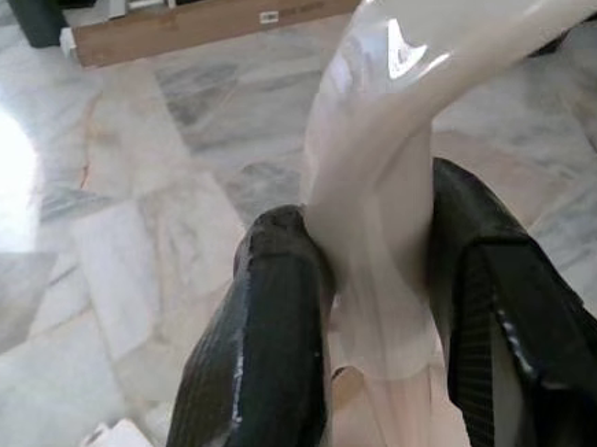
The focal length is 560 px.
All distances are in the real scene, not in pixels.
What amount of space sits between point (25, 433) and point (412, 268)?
0.975m

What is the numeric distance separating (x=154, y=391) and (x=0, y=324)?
35.5 centimetres

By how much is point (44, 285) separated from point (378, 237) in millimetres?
1133

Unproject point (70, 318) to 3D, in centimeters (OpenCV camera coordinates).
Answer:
(-41.6, 17.5, 102.7)

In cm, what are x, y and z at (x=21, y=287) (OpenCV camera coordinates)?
(-53.8, 12.4, 109.5)

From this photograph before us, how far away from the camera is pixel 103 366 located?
3.109 feet

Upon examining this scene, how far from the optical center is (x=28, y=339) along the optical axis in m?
1.007

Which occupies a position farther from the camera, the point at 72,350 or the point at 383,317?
the point at 72,350

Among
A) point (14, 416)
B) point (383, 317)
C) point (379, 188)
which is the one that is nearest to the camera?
point (379, 188)

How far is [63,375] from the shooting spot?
0.949m

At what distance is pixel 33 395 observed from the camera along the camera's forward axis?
92.9 cm

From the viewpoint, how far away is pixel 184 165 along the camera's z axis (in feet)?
4.189

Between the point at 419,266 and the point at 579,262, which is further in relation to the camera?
the point at 579,262

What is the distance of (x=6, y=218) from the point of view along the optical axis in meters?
1.237

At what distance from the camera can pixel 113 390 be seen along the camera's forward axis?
3.002 ft

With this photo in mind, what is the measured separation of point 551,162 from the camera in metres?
1.128

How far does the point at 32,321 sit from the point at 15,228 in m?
0.269

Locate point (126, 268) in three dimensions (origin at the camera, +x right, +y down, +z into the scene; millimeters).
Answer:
(-332, 87, 1090)

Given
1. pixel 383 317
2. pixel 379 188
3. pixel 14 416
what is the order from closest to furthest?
pixel 379 188 → pixel 383 317 → pixel 14 416

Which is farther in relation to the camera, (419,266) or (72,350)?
(72,350)

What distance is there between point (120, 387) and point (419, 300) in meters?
0.917

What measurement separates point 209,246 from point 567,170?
737mm

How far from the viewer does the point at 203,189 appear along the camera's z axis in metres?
1.212
